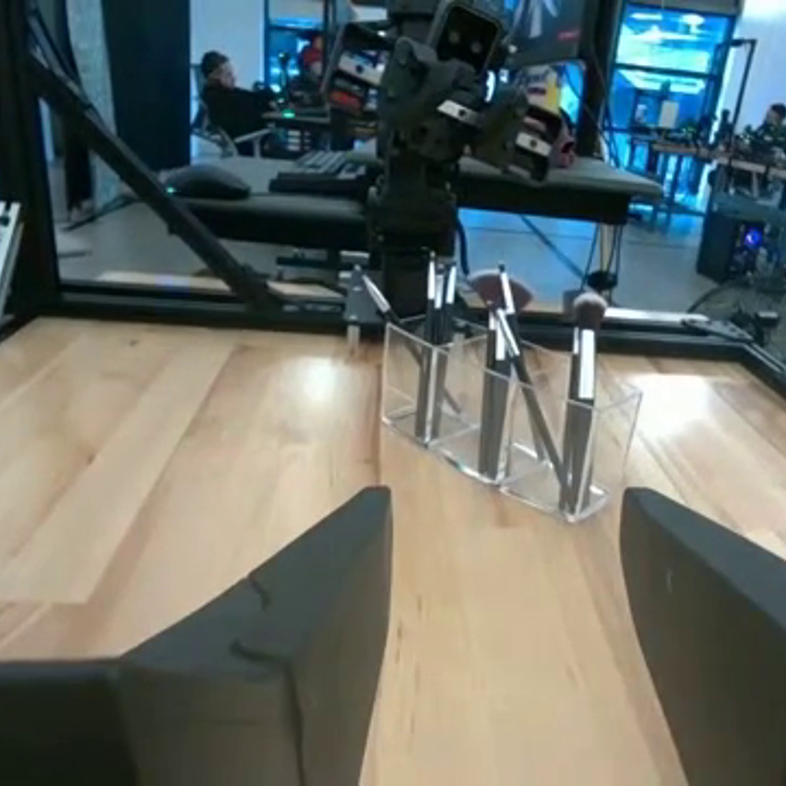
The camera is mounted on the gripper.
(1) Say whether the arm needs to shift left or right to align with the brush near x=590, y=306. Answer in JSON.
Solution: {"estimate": "right"}
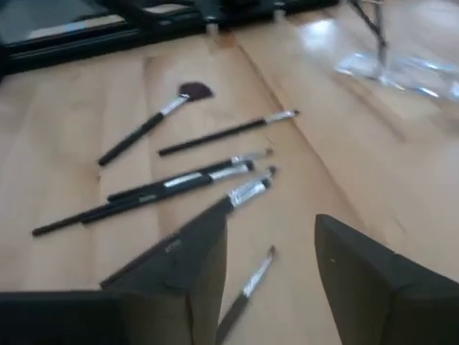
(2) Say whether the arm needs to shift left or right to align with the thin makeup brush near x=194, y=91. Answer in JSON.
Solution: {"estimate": "left"}
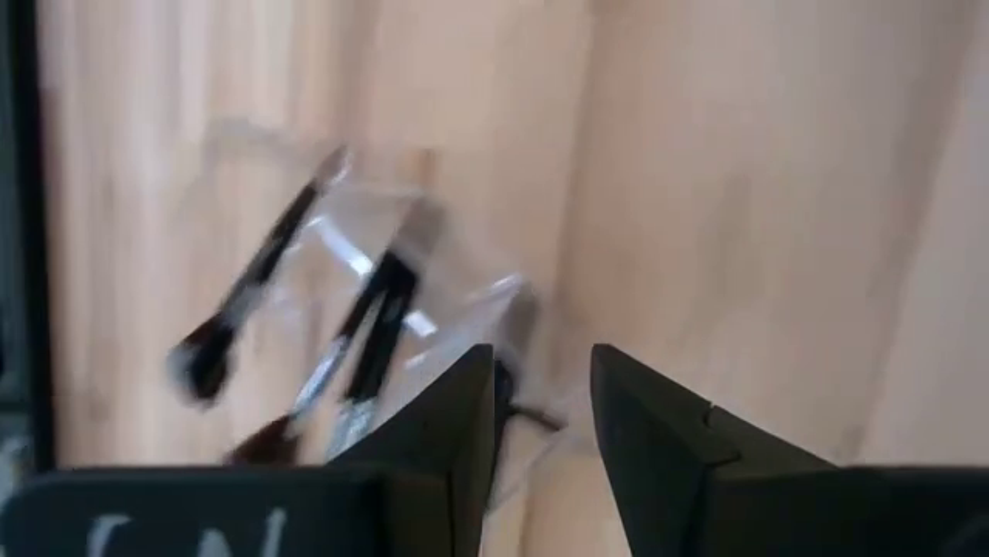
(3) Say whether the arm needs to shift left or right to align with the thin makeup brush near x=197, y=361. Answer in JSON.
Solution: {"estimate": "left"}
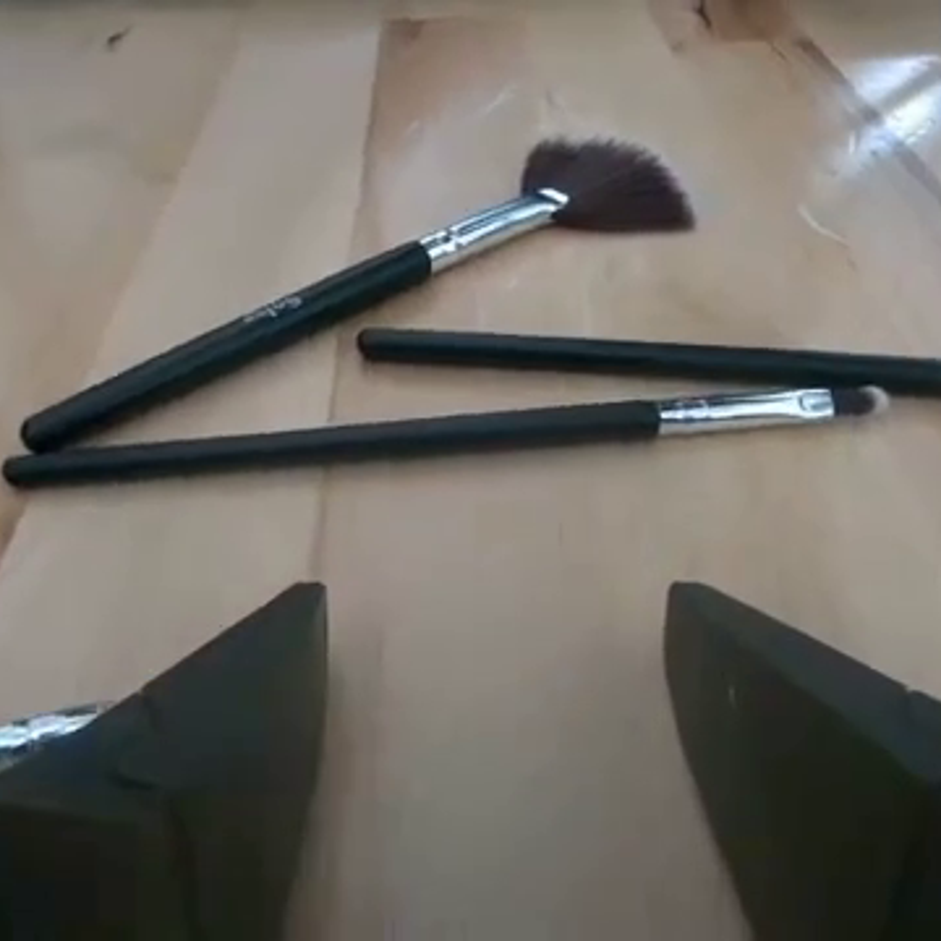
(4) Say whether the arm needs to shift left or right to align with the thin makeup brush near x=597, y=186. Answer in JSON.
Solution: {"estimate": "right"}
